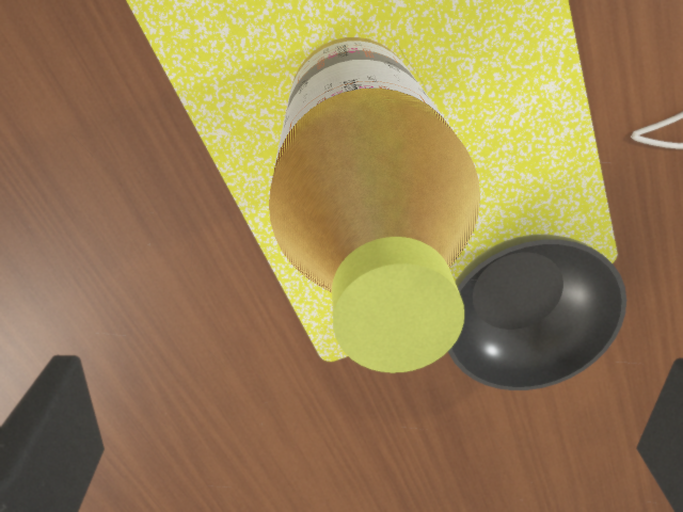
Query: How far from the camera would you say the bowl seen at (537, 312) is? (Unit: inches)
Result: approximately 14.9 in
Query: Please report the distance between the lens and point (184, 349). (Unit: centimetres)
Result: approximately 38.9 cm
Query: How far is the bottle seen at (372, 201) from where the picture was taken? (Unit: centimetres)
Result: approximately 14.7 cm
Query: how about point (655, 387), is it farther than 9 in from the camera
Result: yes
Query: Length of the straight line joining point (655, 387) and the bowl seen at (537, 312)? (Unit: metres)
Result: approximately 0.127 m
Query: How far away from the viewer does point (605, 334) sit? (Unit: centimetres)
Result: approximately 35.4 cm
